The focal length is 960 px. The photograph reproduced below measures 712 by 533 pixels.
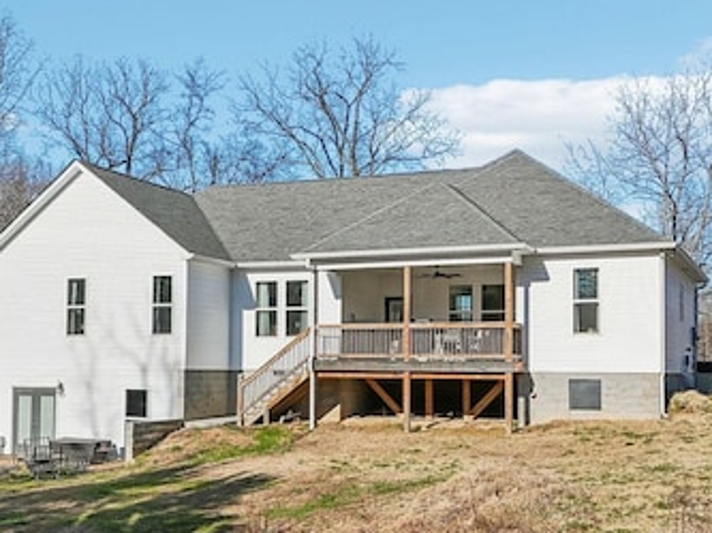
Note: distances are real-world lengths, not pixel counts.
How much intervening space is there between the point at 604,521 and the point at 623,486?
2.06m

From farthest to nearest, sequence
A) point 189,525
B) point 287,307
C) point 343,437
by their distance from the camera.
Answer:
point 287,307 → point 343,437 → point 189,525

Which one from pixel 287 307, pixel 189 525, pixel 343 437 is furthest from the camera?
pixel 287 307

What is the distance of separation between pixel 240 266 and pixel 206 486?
9.19 m

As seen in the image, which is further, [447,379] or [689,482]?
[447,379]

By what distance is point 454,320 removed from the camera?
23617 millimetres

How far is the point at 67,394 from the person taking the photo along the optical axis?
23.9 m

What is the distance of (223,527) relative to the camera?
12.8 metres

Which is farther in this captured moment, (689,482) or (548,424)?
(548,424)

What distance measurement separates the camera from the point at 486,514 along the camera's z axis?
11.4 m

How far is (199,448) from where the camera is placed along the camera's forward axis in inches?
802

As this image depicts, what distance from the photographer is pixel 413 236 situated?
22082mm

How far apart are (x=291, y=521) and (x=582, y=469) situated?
4.90 meters

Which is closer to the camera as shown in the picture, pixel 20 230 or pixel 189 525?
pixel 189 525

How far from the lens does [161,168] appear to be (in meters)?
51.6

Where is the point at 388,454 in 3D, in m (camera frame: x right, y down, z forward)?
(0.60, 3.52, 17.71)

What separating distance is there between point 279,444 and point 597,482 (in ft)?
27.1

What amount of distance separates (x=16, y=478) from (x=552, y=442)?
36.3 feet

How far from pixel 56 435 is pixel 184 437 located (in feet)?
14.9

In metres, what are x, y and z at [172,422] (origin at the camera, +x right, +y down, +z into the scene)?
(-4.29, 3.65, 22.10)

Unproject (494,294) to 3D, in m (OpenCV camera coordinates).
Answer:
(3.32, 0.68, 23.00)

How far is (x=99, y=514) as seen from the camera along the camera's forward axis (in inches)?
565

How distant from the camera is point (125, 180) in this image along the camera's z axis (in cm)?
2499
